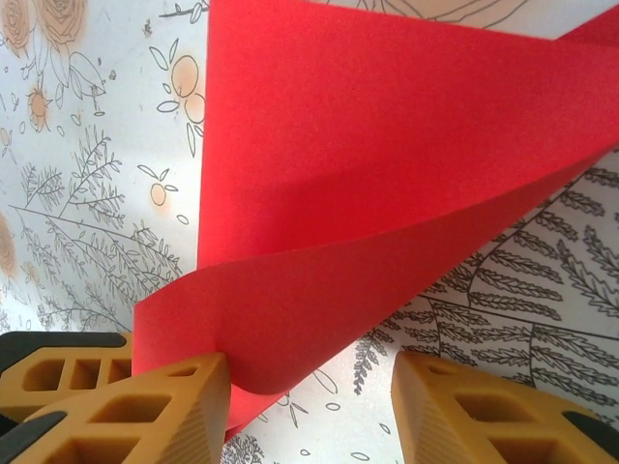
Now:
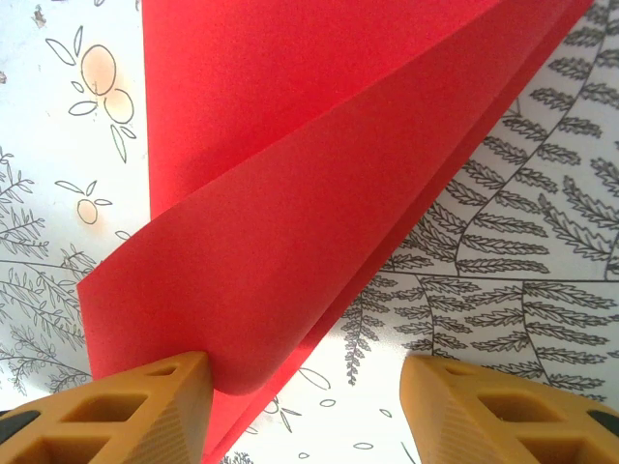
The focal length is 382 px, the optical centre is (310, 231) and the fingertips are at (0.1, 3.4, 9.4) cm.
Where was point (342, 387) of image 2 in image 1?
[348, 394]
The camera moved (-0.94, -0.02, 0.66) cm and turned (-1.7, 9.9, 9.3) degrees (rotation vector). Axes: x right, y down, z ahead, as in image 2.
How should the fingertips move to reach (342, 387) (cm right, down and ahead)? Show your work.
Same point in image 1: (348, 394)
Lens distortion: small
Corrected for the turn = (348, 394) rotated by (1.7, -9.9, -9.3) degrees = (307, 377)
Disparity in x = 307 − 342 = -35 px
Pixels from centre = 307 − 310 = -3 px
Depth = (focal length × move right − pixels from centre × move ahead) / disparity = (382 × (-0.94) − (-3) × 0.66) / (-35) = (-359.08 − (-1.98)) / (-35) = -357.1 / (-35) = 10.2 cm
Right of the camera = (x − centre x) × depth / focal length = (342 − 310) × 10.2 / 382 = 0.9 cm
Down from the camera = (y − centre y) × depth / focal length = (387 − 231) × 10.2 / 382 = 4.2 cm
Offset = (right, down, depth) − fingertips = (0.9, 4.2, 10.2) − (0.1, 3.4, 9.4) = (0.8, 0.8, 0.8) cm
Would the fingertips close on that exact spot? maybe
